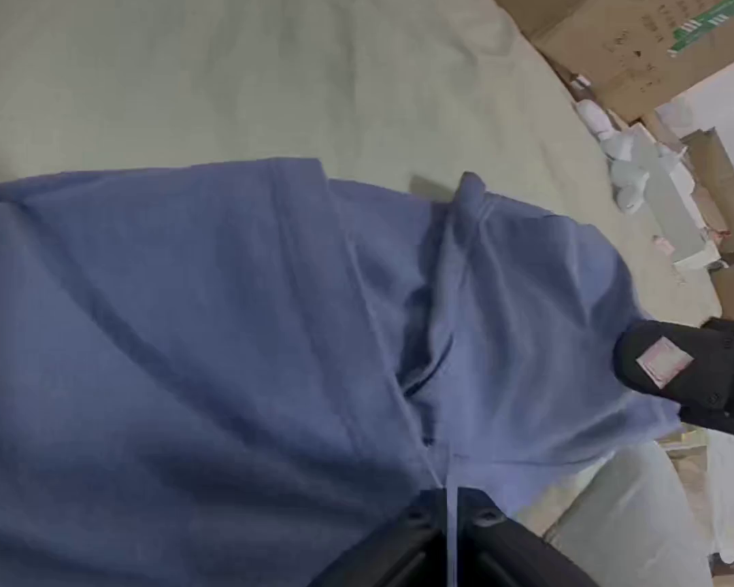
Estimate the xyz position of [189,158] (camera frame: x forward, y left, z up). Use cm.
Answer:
(14.6, 7.5, 5.5)

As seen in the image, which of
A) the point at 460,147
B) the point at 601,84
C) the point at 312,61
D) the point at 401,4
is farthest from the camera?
the point at 601,84

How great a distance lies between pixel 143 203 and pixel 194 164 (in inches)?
1.12

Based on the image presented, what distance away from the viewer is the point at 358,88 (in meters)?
0.221

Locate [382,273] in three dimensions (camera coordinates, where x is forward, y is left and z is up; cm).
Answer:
(16.2, -0.6, 0.8)

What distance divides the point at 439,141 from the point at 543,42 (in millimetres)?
555

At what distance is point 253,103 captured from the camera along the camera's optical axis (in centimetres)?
17.4

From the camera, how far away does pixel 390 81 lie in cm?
24.2

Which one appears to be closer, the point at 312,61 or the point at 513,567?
the point at 513,567

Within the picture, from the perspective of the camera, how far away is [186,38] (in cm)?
17.0

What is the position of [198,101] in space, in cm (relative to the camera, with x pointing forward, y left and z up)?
(15.9, 8.1, 8.9)

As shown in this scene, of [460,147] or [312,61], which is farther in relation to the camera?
[460,147]

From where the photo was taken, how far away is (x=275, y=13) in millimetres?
214

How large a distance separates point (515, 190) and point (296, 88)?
17.3cm

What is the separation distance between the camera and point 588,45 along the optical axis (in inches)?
22.59

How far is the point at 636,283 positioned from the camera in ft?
1.180

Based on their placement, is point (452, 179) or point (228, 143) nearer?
point (228, 143)

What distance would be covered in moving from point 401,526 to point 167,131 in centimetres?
16.8

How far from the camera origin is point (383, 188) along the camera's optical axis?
185mm

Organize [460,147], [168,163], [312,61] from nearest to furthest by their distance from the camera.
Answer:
[168,163] → [312,61] → [460,147]

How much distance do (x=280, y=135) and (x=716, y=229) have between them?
1414mm

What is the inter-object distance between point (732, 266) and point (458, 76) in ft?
4.860

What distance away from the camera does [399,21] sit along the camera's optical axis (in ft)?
0.974
